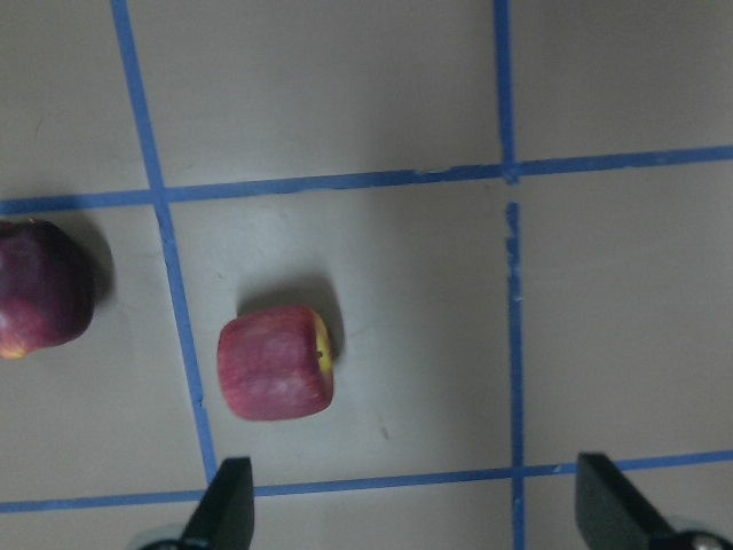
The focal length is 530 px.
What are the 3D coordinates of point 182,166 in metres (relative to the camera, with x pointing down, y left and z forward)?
(-0.074, 0.124, 0.354)

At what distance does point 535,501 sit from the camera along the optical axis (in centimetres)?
43.5

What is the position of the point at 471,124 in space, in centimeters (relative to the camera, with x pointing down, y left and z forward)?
(-10.1, -6.7, 35.0)

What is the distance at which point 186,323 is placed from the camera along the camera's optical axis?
0.39m

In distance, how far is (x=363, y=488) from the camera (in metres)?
0.43

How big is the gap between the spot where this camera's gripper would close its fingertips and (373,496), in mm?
297

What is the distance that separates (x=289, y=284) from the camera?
0.38m

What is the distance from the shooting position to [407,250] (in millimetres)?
374

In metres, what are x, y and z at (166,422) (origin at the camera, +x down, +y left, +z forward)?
(0.111, 0.155, 0.407)

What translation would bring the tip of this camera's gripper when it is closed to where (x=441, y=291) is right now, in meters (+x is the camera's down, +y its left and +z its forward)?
(-0.047, -0.039, 0.223)

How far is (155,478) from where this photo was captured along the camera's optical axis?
1.380 feet

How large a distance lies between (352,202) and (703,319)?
0.899 feet

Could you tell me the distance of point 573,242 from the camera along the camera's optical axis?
0.37m

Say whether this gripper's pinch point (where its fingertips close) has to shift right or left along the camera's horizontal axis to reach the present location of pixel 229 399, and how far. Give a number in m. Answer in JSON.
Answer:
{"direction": "left", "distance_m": 0.101}

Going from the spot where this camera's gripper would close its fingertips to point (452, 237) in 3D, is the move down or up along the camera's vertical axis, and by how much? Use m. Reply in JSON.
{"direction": "up", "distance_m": 0.085}

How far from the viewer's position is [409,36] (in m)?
0.34

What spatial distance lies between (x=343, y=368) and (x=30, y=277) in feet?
0.69

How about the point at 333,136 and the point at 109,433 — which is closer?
the point at 333,136

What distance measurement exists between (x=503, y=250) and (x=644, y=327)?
0.407ft

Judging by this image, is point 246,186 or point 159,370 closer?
point 246,186

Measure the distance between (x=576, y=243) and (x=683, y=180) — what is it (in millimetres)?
82

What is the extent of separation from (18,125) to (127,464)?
0.26m

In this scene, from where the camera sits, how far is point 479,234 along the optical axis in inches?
14.63

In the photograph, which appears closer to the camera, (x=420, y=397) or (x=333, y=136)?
(x=333, y=136)

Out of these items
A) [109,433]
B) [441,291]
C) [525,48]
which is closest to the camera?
[525,48]

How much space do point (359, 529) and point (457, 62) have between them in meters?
0.37

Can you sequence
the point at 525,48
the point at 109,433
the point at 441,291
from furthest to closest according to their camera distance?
1. the point at 109,433
2. the point at 441,291
3. the point at 525,48
